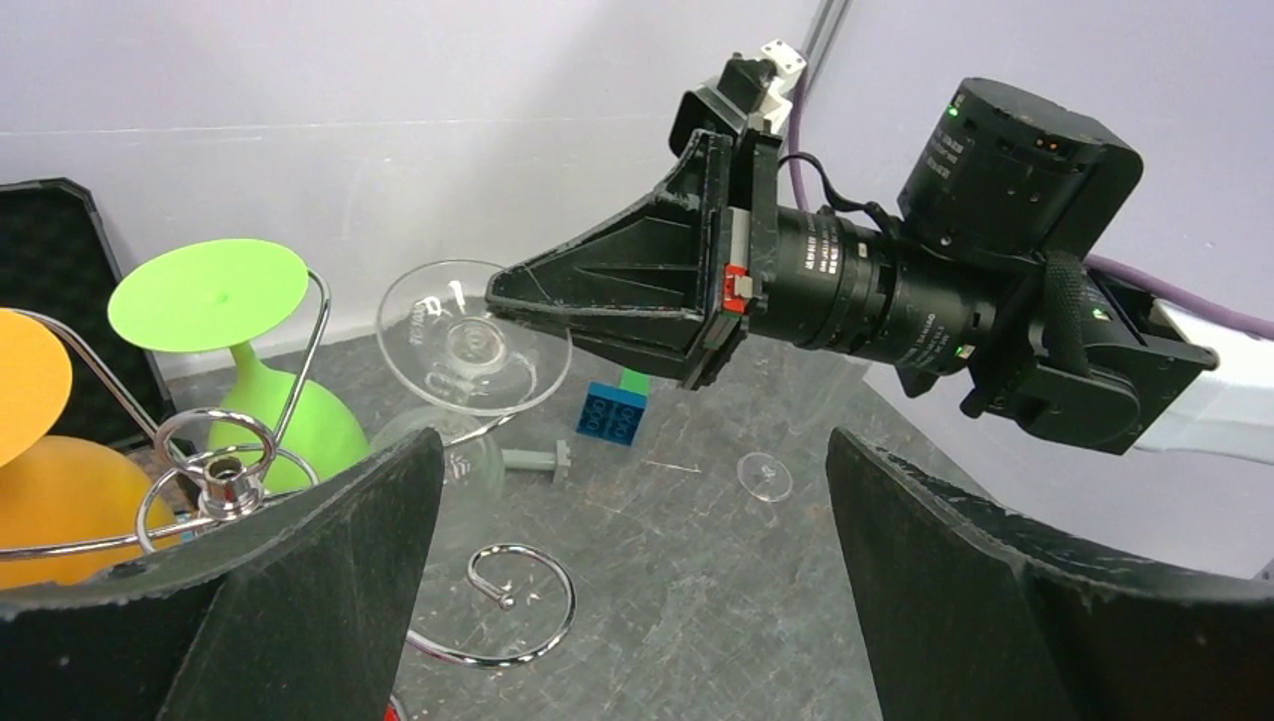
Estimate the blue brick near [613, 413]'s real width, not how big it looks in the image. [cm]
6.2

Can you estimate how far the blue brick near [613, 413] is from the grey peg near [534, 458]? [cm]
10.0

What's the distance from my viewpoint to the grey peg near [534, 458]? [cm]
65.2

